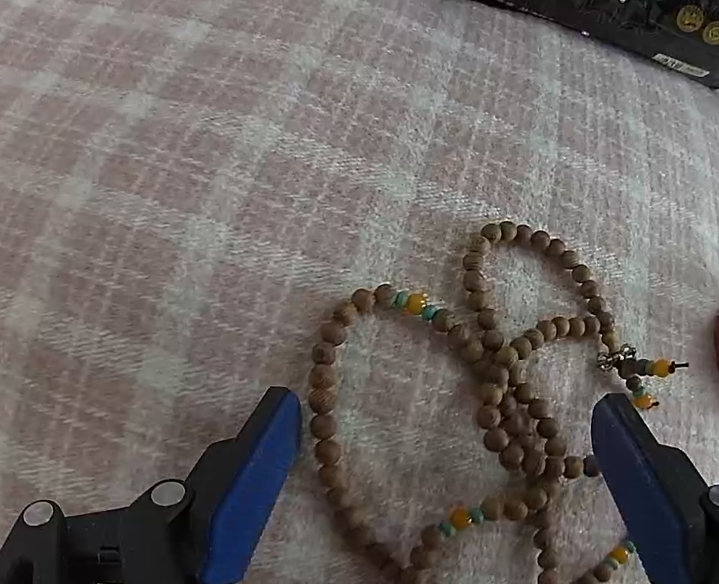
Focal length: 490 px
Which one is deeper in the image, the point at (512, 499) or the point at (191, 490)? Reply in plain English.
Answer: I'd go with the point at (512, 499).
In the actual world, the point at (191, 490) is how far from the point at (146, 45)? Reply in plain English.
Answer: Approximately 15.5 centimetres.
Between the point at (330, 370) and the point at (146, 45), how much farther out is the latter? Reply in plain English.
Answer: The point at (146, 45) is 2.6 centimetres farther back.
